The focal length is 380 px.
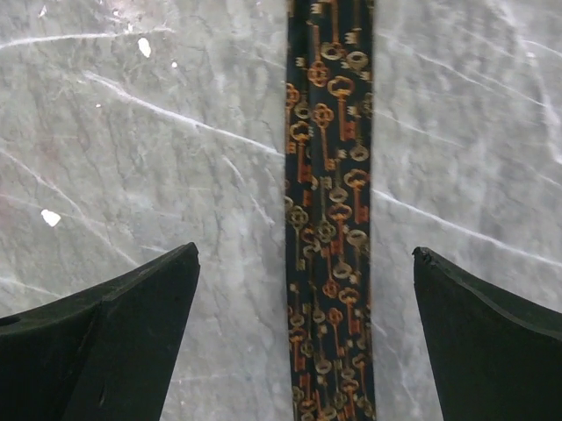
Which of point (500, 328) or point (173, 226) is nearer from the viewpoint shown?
point (500, 328)

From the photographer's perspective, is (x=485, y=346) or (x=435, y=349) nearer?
(x=485, y=346)

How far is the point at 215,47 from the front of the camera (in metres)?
0.189

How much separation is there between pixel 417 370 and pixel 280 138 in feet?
0.595

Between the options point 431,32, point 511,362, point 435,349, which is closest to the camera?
point 511,362

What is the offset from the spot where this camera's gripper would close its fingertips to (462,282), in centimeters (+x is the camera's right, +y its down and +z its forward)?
(4.1, 0.2, -4.8)

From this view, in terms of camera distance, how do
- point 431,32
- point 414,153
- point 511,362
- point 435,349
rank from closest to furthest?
1. point 511,362
2. point 435,349
3. point 431,32
4. point 414,153

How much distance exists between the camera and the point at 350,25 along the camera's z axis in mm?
174

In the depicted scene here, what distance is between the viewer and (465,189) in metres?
0.209

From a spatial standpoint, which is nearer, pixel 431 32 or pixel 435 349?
pixel 435 349

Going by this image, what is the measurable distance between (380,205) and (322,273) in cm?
5.1

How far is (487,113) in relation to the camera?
0.640 ft

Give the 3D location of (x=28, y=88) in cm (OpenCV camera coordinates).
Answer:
(-12.4, -6.0, 19.8)

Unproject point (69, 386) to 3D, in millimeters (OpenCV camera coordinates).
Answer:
(-42, 35, 79)

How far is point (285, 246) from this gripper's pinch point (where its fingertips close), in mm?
73

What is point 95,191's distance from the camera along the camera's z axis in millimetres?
215

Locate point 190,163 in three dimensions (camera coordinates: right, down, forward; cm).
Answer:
(-4.7, -2.5, 20.8)

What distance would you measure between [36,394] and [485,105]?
8.46 inches

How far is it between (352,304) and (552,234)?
5.13 inches

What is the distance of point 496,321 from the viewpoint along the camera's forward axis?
0.248 feet

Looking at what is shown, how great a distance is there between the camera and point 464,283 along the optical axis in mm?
99

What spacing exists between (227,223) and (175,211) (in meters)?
0.029

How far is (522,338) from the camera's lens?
0.214 feet

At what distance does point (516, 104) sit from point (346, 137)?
0.314ft

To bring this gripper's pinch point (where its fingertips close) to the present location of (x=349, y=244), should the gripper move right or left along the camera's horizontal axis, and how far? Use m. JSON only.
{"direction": "right", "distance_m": 0.030}

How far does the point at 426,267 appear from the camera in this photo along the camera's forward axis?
0.127 m

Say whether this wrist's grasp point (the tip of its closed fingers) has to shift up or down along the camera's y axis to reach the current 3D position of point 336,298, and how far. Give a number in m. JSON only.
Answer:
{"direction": "down", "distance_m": 0.034}
